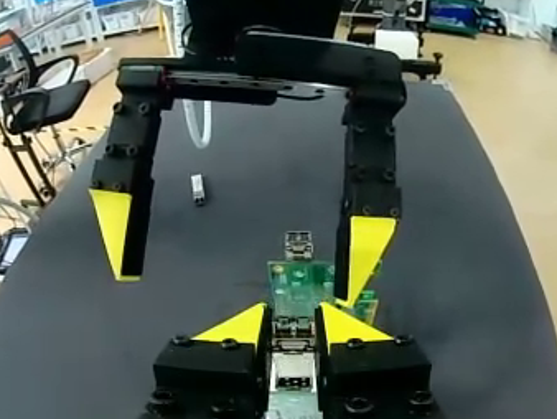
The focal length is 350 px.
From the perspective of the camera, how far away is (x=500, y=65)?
7.819 ft

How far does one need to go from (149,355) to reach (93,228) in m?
0.218

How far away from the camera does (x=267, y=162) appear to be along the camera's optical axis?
1.649ft

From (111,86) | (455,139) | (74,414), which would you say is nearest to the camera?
(74,414)

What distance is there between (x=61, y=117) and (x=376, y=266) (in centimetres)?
172.5

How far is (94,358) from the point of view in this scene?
30.2 cm

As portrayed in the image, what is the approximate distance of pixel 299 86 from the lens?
0.153 meters

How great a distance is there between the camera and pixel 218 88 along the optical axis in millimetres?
160

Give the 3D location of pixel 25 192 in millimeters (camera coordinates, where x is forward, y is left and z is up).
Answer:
(1723, 1554, 71)

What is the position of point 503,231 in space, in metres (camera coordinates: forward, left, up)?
(0.358, -0.269, -0.032)

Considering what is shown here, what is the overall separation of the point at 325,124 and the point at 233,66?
0.425m

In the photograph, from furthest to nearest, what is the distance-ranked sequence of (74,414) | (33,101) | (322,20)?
(33,101), (74,414), (322,20)

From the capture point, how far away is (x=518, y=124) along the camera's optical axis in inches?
68.90

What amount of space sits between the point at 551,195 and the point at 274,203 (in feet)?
5.199

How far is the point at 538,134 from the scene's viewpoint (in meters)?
1.659

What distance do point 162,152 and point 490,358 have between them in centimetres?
53.6

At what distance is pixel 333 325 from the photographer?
0.100 meters

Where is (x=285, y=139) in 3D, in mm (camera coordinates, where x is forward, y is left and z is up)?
(537, -11, 109)

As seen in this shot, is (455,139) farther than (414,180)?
Yes

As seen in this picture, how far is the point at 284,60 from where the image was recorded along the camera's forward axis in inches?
5.59

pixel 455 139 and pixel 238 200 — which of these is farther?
pixel 455 139

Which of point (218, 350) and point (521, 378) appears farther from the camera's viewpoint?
point (521, 378)

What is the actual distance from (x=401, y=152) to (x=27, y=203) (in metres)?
1.960
